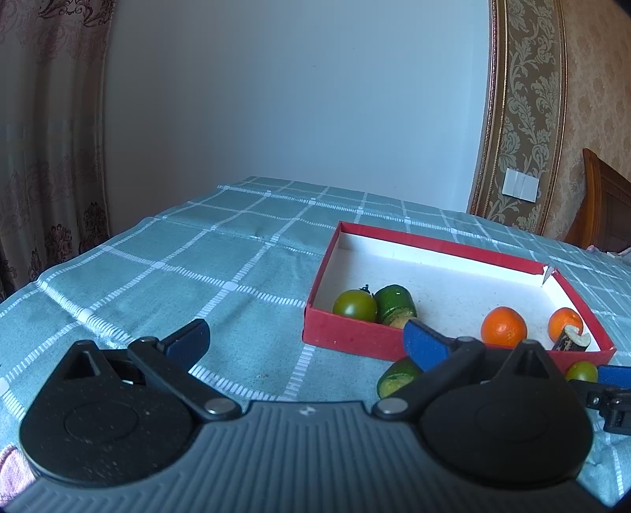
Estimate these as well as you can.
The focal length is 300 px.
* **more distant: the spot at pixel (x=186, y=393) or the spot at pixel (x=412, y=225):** The spot at pixel (x=412, y=225).
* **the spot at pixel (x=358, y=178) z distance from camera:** 0.84 meters.
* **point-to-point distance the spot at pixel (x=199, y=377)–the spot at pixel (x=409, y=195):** 0.83 meters.
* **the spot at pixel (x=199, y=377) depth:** 0.16 meters.
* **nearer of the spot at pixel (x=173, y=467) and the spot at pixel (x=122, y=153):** The spot at pixel (x=173, y=467).
